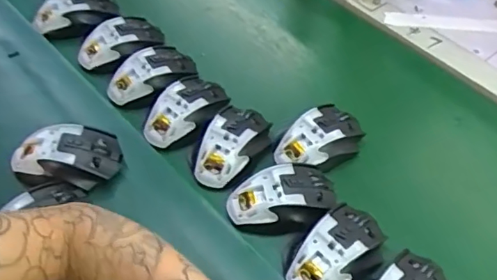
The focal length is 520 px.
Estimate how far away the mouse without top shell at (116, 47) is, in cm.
72.1
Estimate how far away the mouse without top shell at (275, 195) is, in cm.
56.8
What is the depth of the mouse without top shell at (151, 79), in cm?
68.3
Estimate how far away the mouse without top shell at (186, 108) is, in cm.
64.5
